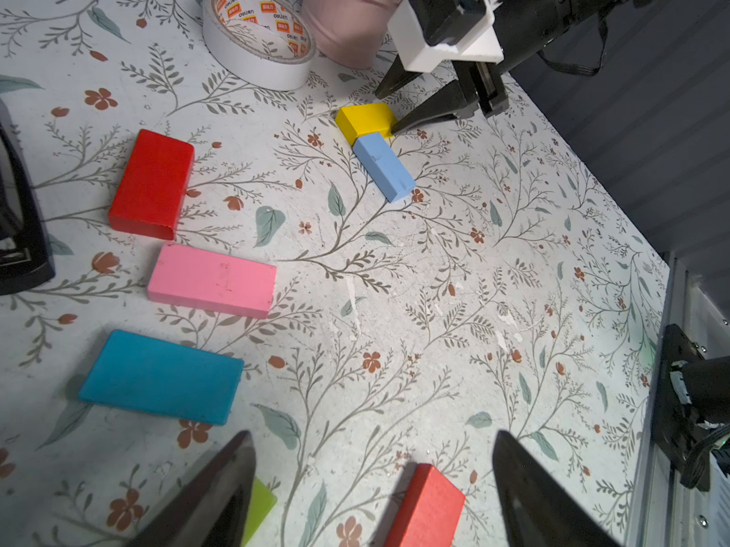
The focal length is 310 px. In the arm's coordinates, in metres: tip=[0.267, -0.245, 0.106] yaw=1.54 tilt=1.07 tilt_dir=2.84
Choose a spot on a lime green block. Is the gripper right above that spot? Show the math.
Lime green block: at (260, 504)
Where the gripper would land: (299, 455)
Gap right in the picture ≈ -0.019 m
Gap up in the picture ≈ -0.020 m
Picture right, in the arm's axes = (cos(yaw), sin(yaw)) = (cos(1.54), sin(1.54)) = (0.031, 1.000)
Picture up, in the arm's axes = (-sin(yaw), cos(yaw)) = (-1.000, 0.031)
Move = gap right * picture right + gap up * picture up = -0.019 * (0.031, 1.000) + (-0.020) * (-1.000, 0.031) = (0.019, -0.020) m
Target = tip + move = (0.267, -0.245) + (0.019, -0.020) = (0.286, -0.265) m
Distance to move = sqrt(0.019^2 + (-0.020)^2) = 0.028 m
Lined up (within 0.02 m)? 0.028 >= 0.02, so no
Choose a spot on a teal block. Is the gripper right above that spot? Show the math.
Teal block: at (159, 376)
Where the gripper would land: (299, 455)
Gap right in the picture ≈ -0.072 m
Gap up in the picture ≈ 0.028 m
Picture right, in the arm's axes = (cos(yaw), sin(yaw)) = (cos(1.54), sin(1.54)) = (0.031, 1.000)
Picture up, in the arm's axes = (-sin(yaw), cos(yaw)) = (-1.000, 0.031)
Move = gap right * picture right + gap up * picture up = -0.072 * (0.031, 1.000) + 0.028 * (-1.000, 0.031) = (-0.030, -0.071) m
Target = tip + move = (0.267, -0.245) + (-0.030, -0.071) = (0.237, -0.316) m
Distance to move = sqrt((-0.030)^2 + (-0.071)^2) = 0.077 m
Lined up (within 0.02 m)? 0.077 >= 0.02, so no
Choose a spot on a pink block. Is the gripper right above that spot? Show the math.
Pink block: at (212, 281)
Where the gripper would land: (299, 455)
Gap right in the picture ≈ -0.062 m
Gap up in the picture ≈ 0.077 m
Picture right, in the arm's axes = (cos(yaw), sin(yaw)) = (cos(1.54), sin(1.54)) = (0.031, 1.000)
Picture up, in the arm's axes = (-sin(yaw), cos(yaw)) = (-1.000, 0.031)
Move = gap right * picture right + gap up * picture up = -0.062 * (0.031, 1.000) + 0.077 * (-1.000, 0.031) = (-0.079, -0.060) m
Target = tip + move = (0.267, -0.245) + (-0.079, -0.060) = (0.188, -0.305) m
Distance to move = sqrt((-0.079)^2 + (-0.060)^2) = 0.099 m
Lined up (within 0.02 m)? 0.099 >= 0.02, so no
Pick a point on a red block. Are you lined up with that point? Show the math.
Red block: at (151, 184)
Where the gripper would land: (299, 455)
Gap right in the picture ≈ -0.105 m
Gap up in the picture ≈ 0.124 m
Picture right, in the arm's axes = (cos(yaw), sin(yaw)) = (cos(1.54), sin(1.54)) = (0.031, 1.000)
Picture up, in the arm's axes = (-sin(yaw), cos(yaw)) = (-1.000, 0.031)
Move = gap right * picture right + gap up * picture up = -0.105 * (0.031, 1.000) + 0.124 * (-1.000, 0.031) = (-0.127, -0.101) m
Target = tip + move = (0.267, -0.245) + (-0.127, -0.101) = (0.140, -0.346) m
Distance to move = sqrt((-0.127)^2 + (-0.101)^2) = 0.162 m
Lined up (within 0.02 m)? 0.162 >= 0.02, so no
